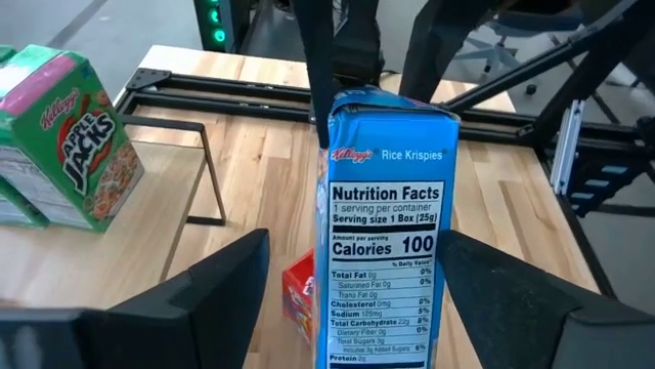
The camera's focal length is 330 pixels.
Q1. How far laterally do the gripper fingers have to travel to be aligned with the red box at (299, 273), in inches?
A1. 1.5 to the left

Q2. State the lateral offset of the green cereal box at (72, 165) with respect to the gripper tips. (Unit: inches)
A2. 7.4 to the left

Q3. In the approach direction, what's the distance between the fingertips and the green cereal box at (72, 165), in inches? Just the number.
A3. 4.7

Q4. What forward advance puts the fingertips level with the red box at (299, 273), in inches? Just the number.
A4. 6.1

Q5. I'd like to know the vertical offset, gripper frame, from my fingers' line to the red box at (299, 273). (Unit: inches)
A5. 4.6 down

